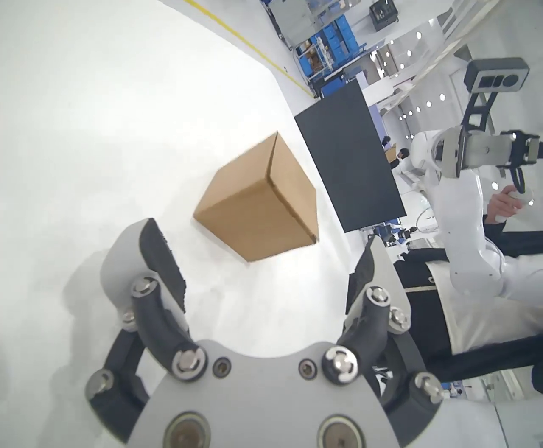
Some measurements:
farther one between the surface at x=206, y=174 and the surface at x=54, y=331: The surface at x=206, y=174
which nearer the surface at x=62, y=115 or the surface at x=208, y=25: The surface at x=62, y=115
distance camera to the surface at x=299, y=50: 555 cm
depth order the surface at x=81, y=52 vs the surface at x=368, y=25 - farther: The surface at x=368, y=25
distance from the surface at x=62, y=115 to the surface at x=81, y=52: 7 cm
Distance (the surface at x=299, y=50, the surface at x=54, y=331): 754 cm
